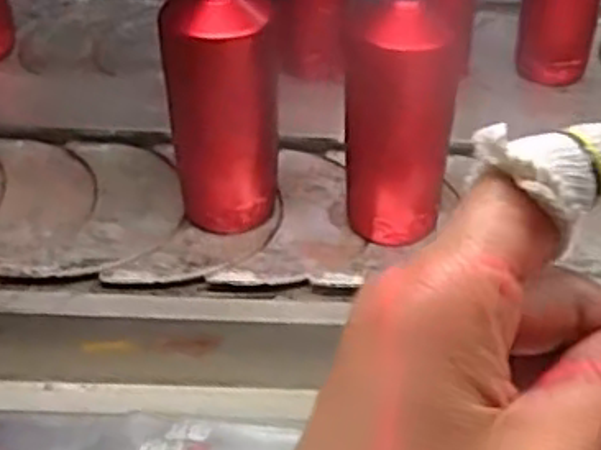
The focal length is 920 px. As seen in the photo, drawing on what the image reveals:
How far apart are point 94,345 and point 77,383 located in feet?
0.119

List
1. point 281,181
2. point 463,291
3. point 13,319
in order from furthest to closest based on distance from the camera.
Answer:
point 281,181
point 13,319
point 463,291

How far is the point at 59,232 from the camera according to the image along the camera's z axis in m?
0.739

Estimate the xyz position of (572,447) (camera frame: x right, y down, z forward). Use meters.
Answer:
(0.060, 0.049, 0.203)

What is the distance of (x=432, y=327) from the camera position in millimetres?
199

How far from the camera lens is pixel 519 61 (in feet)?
2.952

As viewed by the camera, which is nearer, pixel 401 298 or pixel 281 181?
pixel 401 298

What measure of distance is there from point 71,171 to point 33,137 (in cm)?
7.2

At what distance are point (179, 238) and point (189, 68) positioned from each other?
143 mm

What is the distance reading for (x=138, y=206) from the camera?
2.500 ft

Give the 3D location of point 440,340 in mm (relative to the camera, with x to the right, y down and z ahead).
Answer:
(30, 25, 198)

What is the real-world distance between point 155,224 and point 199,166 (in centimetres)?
7.3

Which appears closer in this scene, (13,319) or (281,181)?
(13,319)

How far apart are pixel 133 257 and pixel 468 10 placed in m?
0.387

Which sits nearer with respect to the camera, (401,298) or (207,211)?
(401,298)

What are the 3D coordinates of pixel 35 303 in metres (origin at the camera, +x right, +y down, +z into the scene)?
(-0.182, 0.052, 0.667)

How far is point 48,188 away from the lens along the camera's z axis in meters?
0.785

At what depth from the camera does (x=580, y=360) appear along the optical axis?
219mm

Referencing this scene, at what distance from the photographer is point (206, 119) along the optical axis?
675mm

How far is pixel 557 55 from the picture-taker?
0.874m

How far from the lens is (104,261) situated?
2.312 feet

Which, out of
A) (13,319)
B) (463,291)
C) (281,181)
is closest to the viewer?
(463,291)

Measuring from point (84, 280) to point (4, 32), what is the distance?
1.330ft
